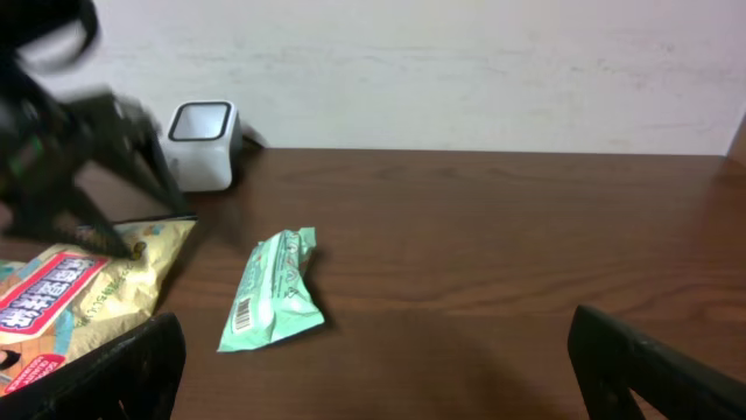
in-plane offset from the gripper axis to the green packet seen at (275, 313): Left 7.0 cm, down 11.5 cm.
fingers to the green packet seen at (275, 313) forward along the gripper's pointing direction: 14.9 cm.
